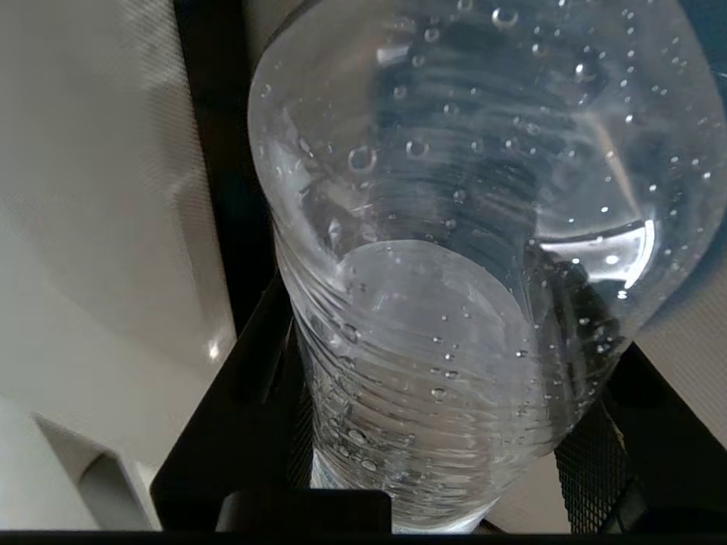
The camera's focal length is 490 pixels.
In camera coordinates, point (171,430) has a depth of 253 mm.
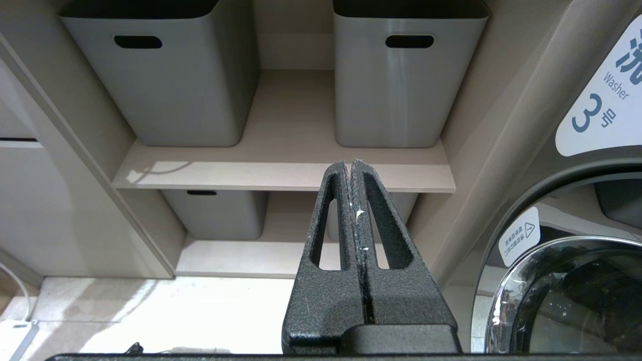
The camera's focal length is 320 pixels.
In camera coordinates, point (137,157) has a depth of 671 mm.
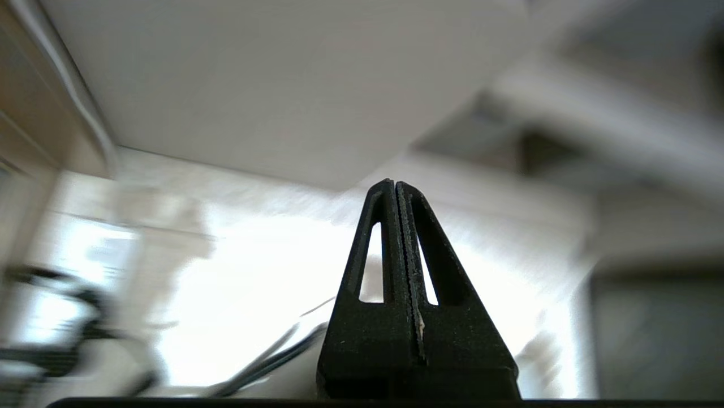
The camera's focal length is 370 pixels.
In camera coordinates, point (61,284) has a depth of 540 mm.
